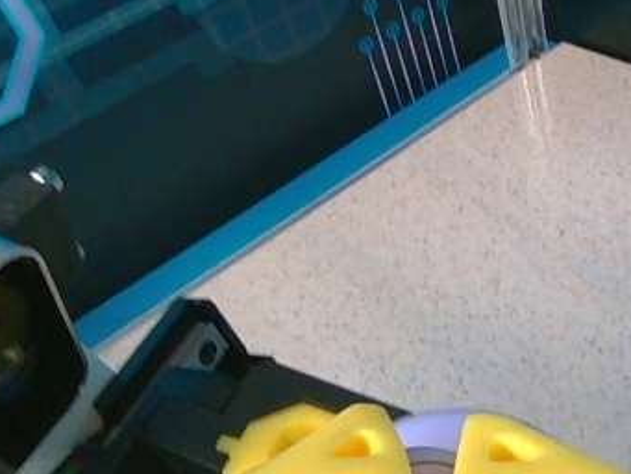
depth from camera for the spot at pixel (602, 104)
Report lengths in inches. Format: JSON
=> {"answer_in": 28.5}
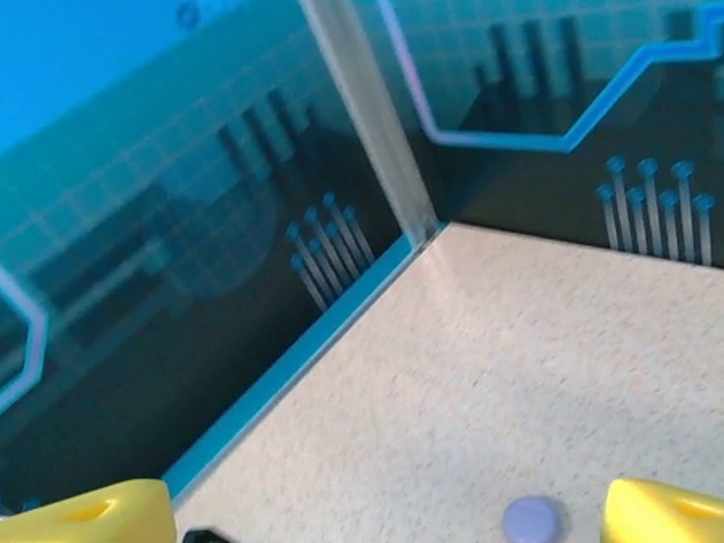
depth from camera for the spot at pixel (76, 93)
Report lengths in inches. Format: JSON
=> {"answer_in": 25.7}
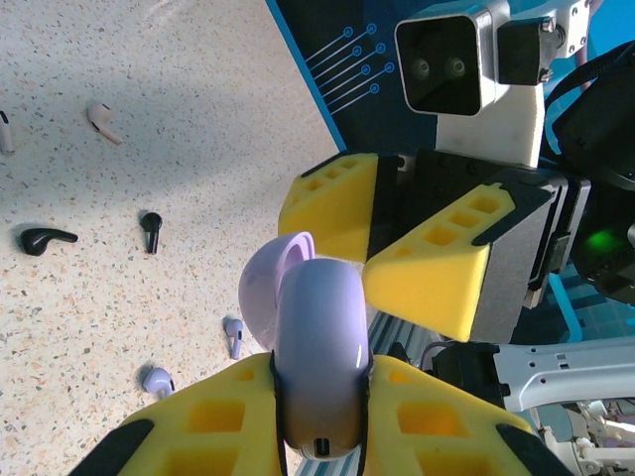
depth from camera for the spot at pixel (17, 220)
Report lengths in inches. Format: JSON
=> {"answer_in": 8.9}
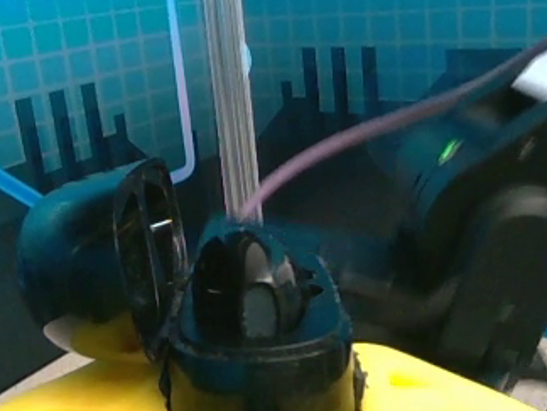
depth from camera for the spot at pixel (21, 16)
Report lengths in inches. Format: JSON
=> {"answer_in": 26.2}
